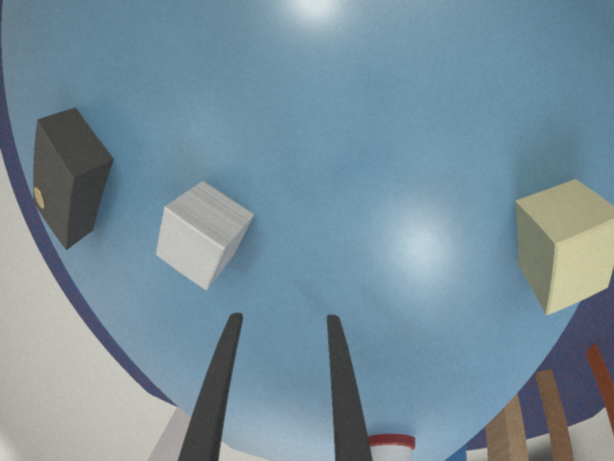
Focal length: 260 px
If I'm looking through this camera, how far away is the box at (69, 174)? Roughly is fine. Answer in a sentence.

In camera coordinates, the box at (69, 174) has a depth of 14 centimeters.

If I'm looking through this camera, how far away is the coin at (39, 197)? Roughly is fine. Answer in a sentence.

In camera coordinates, the coin at (39, 197) has a depth of 17 centimeters.

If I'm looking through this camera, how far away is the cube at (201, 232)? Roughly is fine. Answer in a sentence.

In camera coordinates, the cube at (201, 232) has a depth of 14 centimeters.

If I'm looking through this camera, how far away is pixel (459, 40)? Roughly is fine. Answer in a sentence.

In camera coordinates, pixel (459, 40) has a depth of 9 centimeters.

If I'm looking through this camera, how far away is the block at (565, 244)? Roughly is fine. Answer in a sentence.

In camera coordinates, the block at (565, 244) has a depth of 8 centimeters.

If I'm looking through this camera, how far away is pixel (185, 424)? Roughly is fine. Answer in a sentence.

In camera coordinates, pixel (185, 424) has a depth of 159 centimeters.

